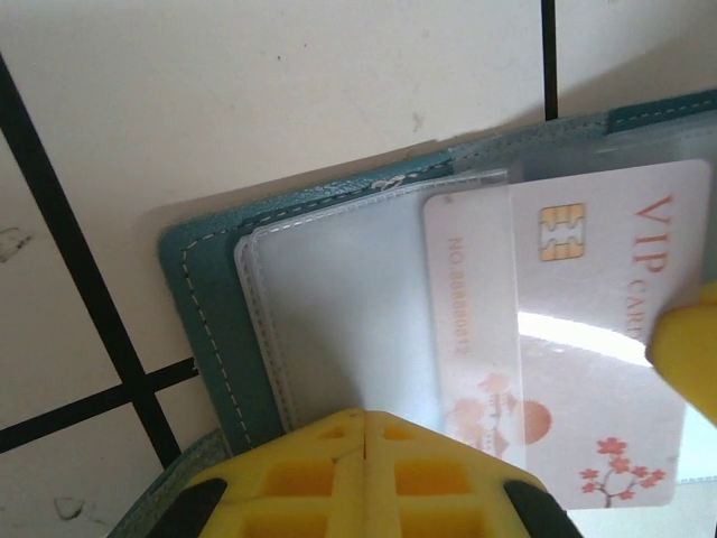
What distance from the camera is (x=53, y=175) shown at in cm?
6.5

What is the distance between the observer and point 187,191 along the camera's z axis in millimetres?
73

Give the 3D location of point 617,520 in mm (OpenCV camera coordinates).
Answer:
(97, 93, 163)

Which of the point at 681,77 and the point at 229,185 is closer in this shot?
the point at 229,185

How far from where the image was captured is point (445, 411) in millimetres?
103

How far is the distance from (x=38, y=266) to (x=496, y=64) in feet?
0.299

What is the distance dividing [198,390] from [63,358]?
2.3 cm

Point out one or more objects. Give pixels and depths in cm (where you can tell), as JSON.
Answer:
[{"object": "tiled tabletop", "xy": [280, 101], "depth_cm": 7.5}, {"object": "clear sleeve", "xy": [336, 314]}, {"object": "card holder", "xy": [202, 303], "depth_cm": 7.7}, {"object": "whitish credit card", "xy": [605, 336], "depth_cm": 9.8}]

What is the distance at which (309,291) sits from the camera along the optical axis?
8.4 centimetres

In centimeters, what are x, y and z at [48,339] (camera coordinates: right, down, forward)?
(-4.9, 1.1, 7.0)

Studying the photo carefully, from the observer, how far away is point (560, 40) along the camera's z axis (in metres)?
0.096

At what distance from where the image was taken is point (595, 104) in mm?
105

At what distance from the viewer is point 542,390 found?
103 mm

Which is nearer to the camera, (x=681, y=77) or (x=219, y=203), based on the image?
(x=219, y=203)

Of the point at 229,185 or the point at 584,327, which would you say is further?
the point at 584,327

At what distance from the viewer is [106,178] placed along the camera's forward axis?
0.222ft

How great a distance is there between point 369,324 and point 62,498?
0.208ft

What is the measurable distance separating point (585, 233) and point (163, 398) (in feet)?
0.290
